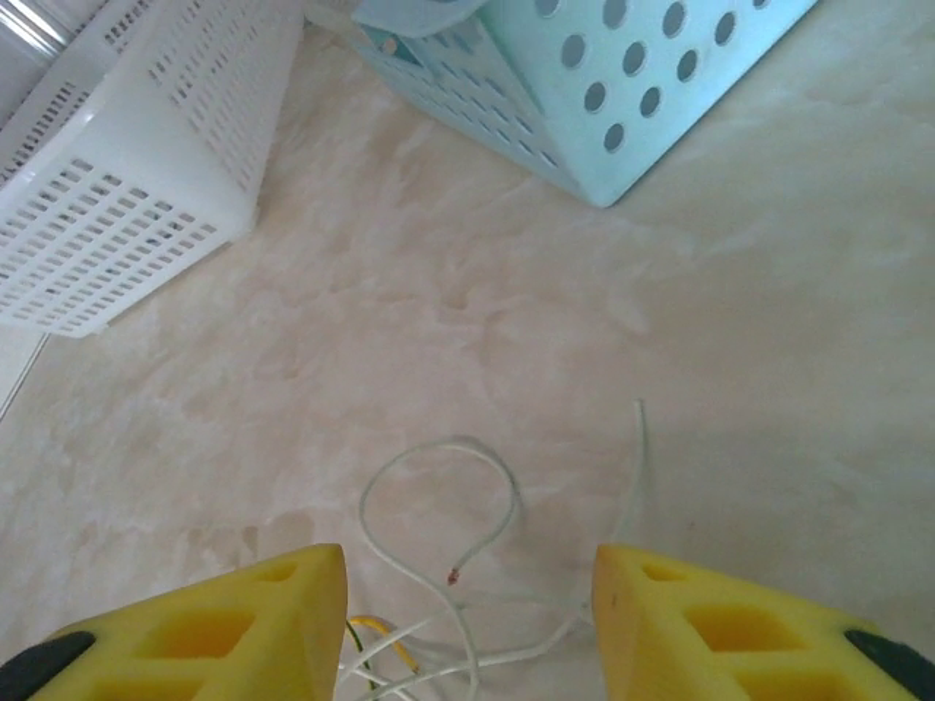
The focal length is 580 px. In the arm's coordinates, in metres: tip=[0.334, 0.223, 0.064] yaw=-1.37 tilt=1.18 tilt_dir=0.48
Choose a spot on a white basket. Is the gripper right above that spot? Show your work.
White basket: at (135, 152)
Going straight down, the gripper lands at: (603, 629)
Offset right in the picture ~ -0.167 m
Offset up in the picture ~ 0.216 m
Picture right, in the arm's axes = (cos(yaw), sin(yaw)) = (cos(-1.37), sin(-1.37)) = (0.199, -0.980)
Picture up, in the arm's axes = (-sin(yaw), cos(yaw)) = (0.980, 0.199)
Move = offset right * picture right + offset up * picture up = -0.167 * (0.199, -0.980) + 0.216 * (0.980, 0.199) = (0.178, 0.207) m
New position = tip + move = (0.334, 0.223) + (0.178, 0.207) = (0.512, 0.430) m
Distance to move = sqrt(0.178**2 + 0.207**2) = 0.273 m
Lined up (within 0.02 m)? 0.273 >= 0.02, so no
